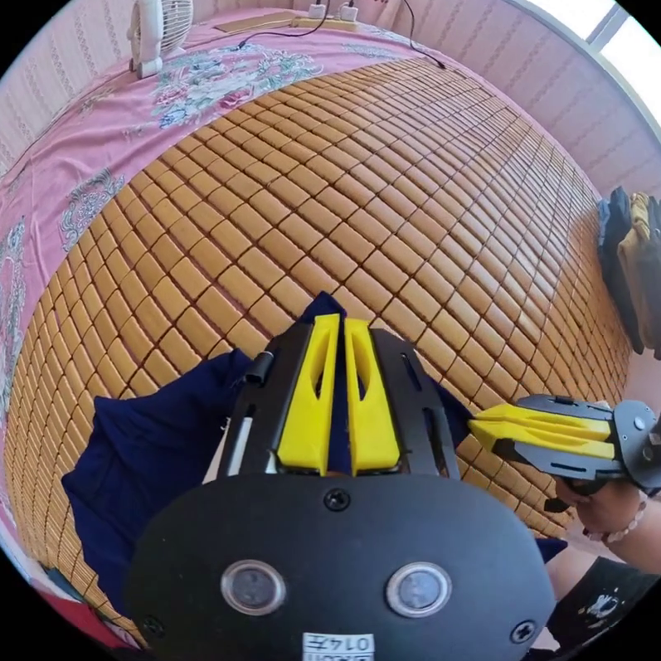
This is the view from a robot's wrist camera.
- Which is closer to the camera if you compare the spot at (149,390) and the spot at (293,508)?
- the spot at (293,508)
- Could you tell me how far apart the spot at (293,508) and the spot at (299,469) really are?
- 0.016 m
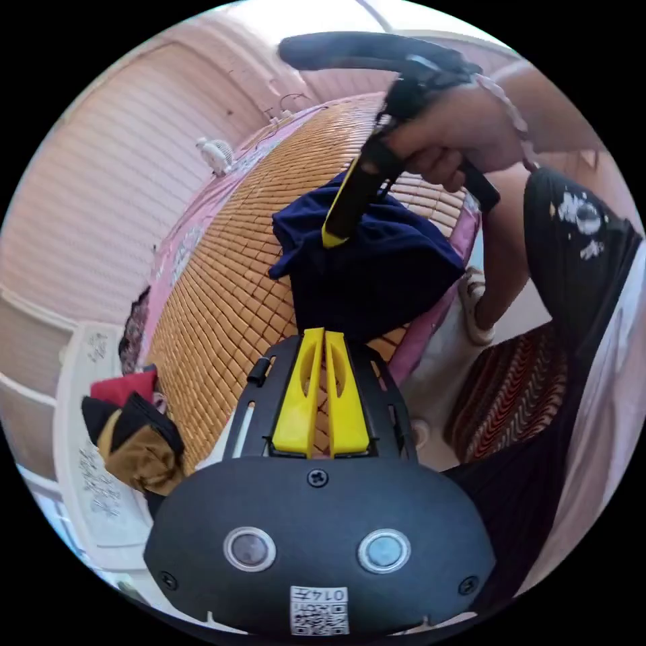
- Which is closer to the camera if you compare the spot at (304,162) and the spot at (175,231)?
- the spot at (304,162)
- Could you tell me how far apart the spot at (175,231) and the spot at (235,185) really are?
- 0.839 m
